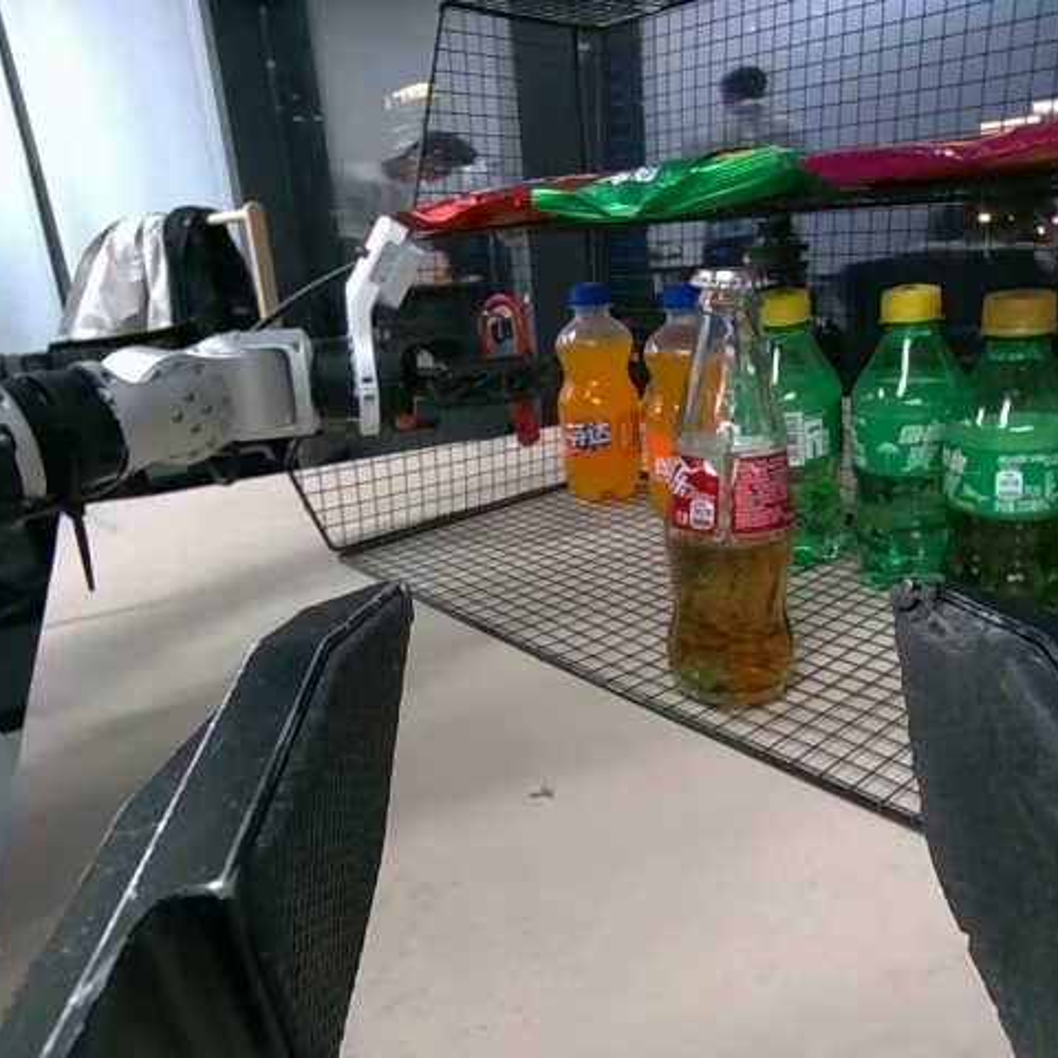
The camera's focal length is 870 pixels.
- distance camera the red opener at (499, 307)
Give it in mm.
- roughly 600 millimetres
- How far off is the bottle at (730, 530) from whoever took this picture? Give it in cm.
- roughly 34.9 centimetres
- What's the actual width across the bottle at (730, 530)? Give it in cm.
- roughly 4.8 centimetres
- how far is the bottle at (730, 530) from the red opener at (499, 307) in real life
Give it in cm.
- roughly 31.5 centimetres
